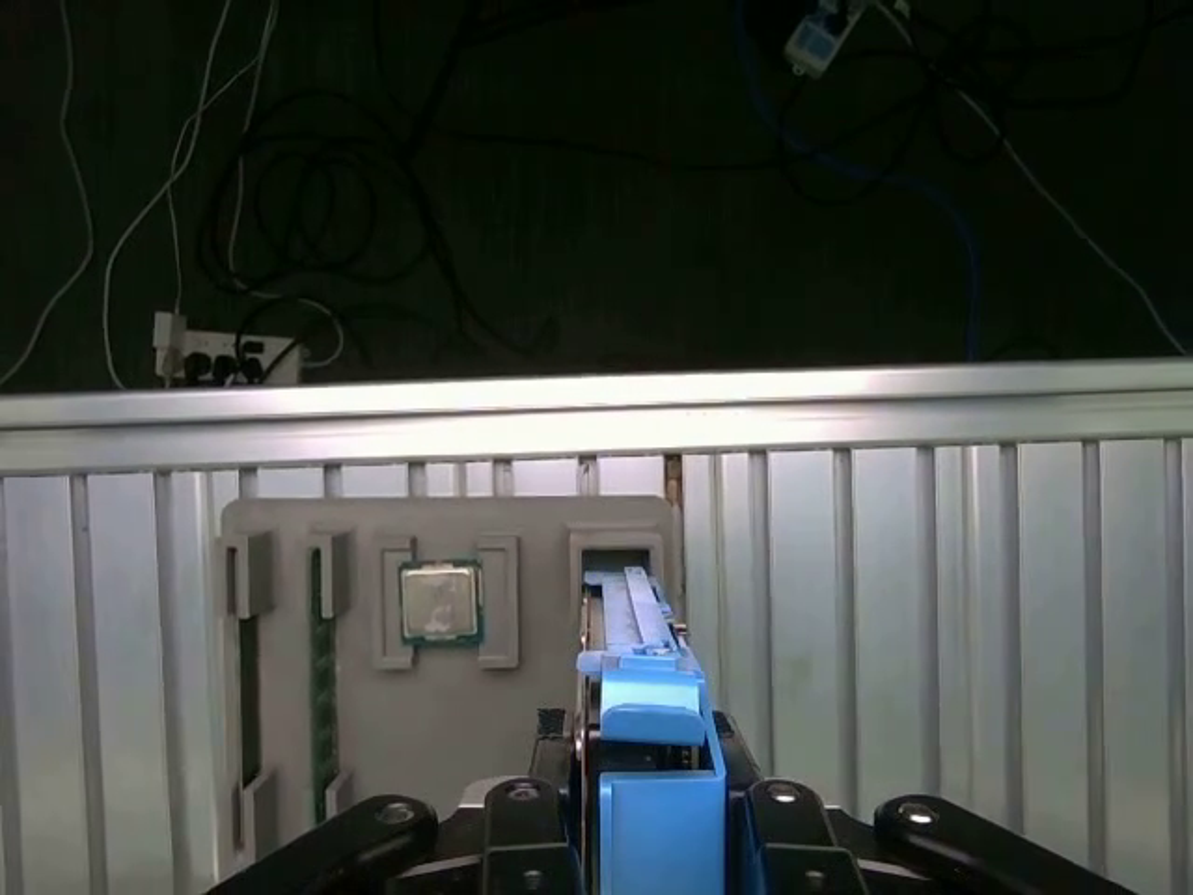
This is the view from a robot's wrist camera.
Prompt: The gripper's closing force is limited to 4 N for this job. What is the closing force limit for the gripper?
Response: The gripper's closing force limit is 4 N.

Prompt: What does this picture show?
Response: A black gripper holds a blue part over a grey tray with a square computer chip on it, on a grooved metal table with cables on the dark floor beyond.

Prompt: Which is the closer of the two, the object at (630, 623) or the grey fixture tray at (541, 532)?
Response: It's the object at (630, 623).

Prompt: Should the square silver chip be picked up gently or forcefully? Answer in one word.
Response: Gently

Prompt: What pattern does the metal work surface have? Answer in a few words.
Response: Parallel straight grooves

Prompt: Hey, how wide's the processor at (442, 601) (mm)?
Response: I'd put it at 36 mm.

